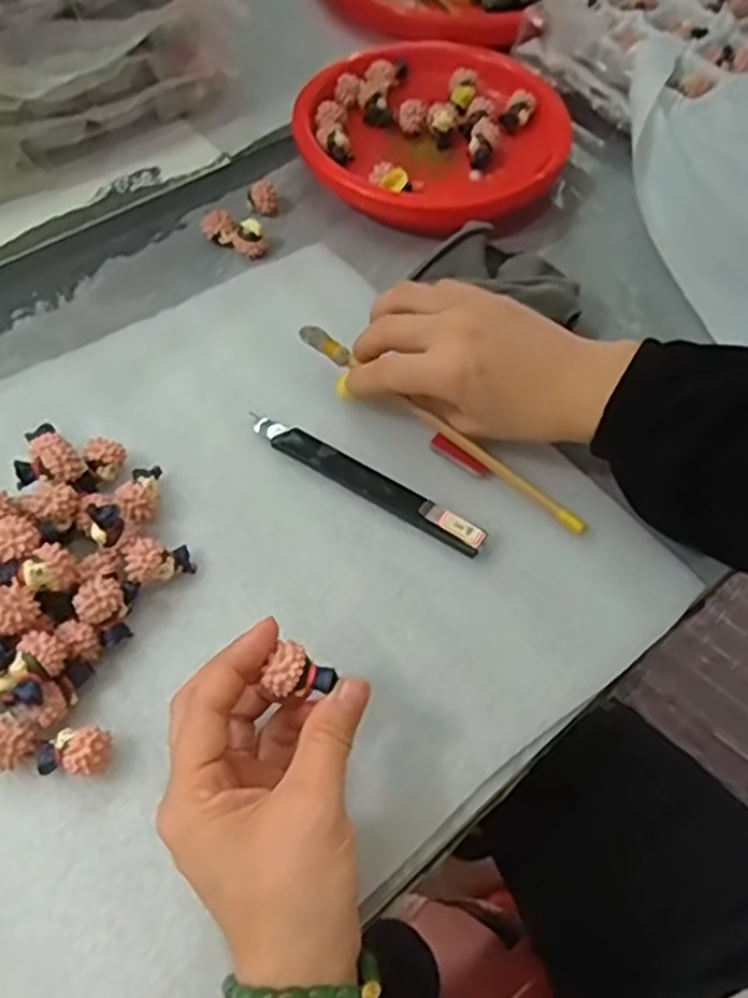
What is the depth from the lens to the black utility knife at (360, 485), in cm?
39.4
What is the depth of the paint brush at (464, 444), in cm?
40.4
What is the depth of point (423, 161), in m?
0.507
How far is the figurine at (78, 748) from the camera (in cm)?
31.4
